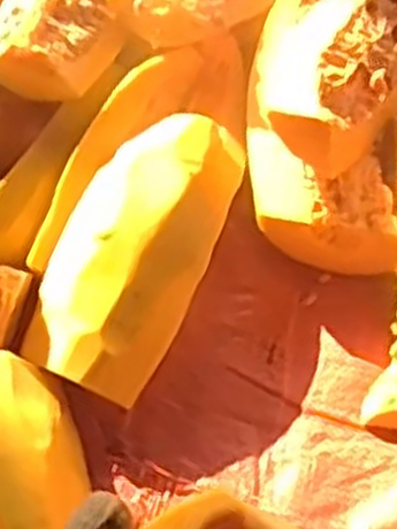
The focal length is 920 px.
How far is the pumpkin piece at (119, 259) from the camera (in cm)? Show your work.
Opposite edges: (198, 114), (74, 383)
Actual size ≈ 15.0 cm
Size in the image = √((198 − 74)² + (383 − 114)²) = 296 px
Depth = focal length × actual size ÷ size in the image = 920 × 15.0 ÷ 296 = 46.6 cm
